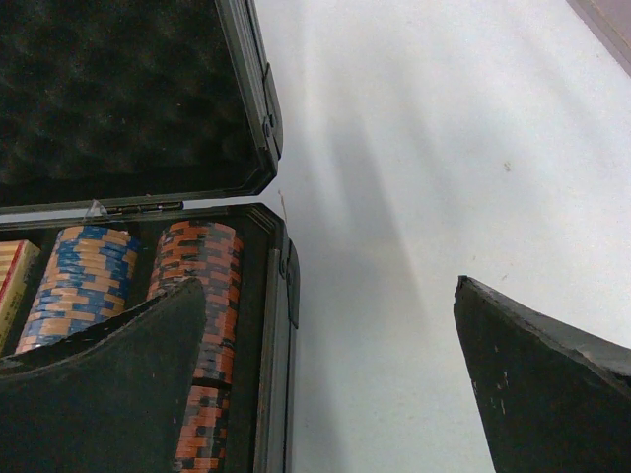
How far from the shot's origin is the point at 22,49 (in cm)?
17.4

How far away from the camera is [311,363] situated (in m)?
0.220

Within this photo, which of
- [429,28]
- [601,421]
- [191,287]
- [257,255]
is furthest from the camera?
[429,28]

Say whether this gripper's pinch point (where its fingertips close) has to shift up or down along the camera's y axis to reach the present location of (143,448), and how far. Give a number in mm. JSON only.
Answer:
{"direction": "down", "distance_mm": 33}

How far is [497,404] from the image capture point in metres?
0.109

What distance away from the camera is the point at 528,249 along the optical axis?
235 millimetres

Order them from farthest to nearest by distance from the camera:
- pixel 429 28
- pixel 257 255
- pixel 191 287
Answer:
pixel 429 28, pixel 257 255, pixel 191 287

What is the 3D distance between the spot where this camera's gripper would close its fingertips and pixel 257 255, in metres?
0.052

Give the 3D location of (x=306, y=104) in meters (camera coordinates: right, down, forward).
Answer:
(-0.007, -0.097, 0.314)

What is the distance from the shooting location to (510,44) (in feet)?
1.059

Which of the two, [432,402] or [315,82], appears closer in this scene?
[432,402]

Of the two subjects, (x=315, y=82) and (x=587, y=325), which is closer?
(x=587, y=325)

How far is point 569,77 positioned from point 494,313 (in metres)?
0.267

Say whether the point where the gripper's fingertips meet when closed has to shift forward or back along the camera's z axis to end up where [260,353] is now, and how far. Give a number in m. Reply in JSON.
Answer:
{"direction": "forward", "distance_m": 0.020}

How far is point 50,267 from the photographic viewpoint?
186 mm

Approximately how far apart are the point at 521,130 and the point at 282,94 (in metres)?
0.172

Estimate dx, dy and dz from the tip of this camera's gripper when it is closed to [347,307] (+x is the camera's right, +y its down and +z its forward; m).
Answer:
(0.013, 0.022, 0.084)

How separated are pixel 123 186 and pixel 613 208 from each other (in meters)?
0.269

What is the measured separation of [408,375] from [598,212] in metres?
0.148

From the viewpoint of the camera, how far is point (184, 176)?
20.5 cm

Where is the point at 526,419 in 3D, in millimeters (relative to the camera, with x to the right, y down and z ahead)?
(47, 41, 92)

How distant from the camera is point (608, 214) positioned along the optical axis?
0.239 m

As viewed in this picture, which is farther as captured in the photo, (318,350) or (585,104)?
(585,104)

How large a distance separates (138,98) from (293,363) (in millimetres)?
137

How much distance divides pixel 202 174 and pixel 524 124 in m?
0.214

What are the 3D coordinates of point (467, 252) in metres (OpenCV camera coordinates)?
(0.087, 0.009, 0.240)

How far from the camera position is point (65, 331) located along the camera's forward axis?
0.555 feet
